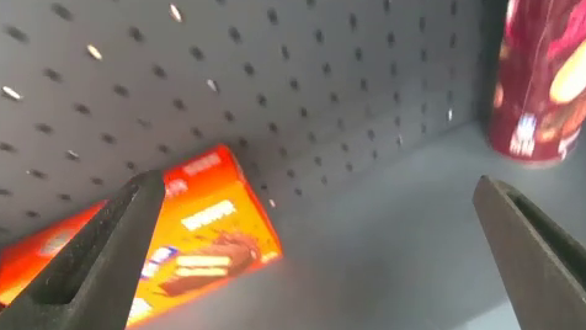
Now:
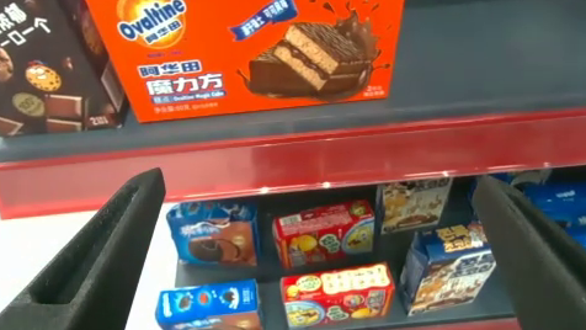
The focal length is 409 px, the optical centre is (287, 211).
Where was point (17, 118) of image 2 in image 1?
out of view
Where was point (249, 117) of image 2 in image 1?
out of view
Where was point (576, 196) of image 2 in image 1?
out of view
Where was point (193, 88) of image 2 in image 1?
out of view
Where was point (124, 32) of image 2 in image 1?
out of view
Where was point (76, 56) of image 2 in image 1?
out of view
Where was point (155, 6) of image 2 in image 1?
out of view
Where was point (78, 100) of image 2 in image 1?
out of view
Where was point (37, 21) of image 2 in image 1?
out of view
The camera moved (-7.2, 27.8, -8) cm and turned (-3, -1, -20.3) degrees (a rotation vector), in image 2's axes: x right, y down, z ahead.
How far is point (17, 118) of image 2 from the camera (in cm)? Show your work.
Match in image 1: out of view, so can't triangulate
Depth ≈ 26.2 cm
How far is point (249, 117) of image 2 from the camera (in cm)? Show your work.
Match in image 1: out of view, so can't triangulate
Depth ≈ 26.6 cm
